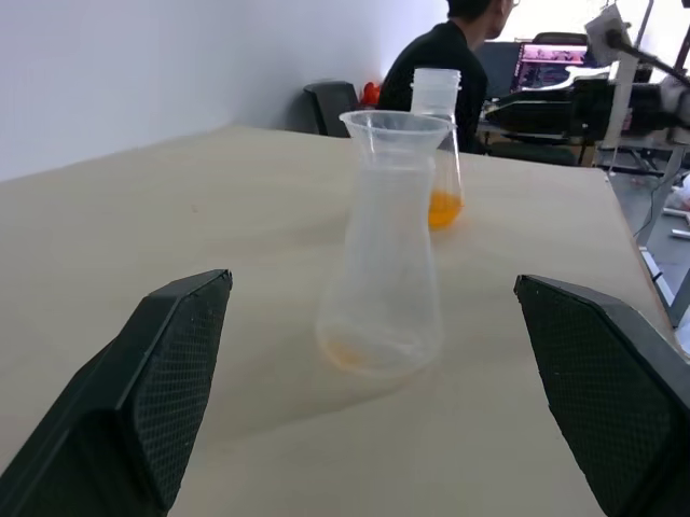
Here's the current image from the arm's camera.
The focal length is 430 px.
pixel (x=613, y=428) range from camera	6.7 cm.
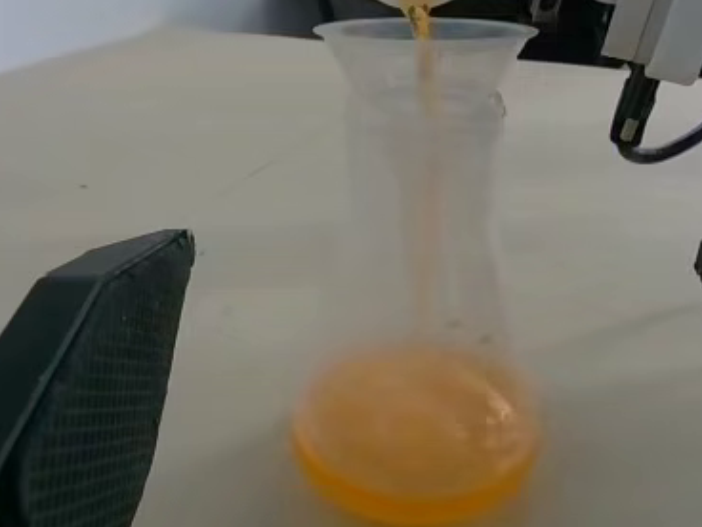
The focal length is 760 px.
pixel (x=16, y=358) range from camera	6.7 cm.
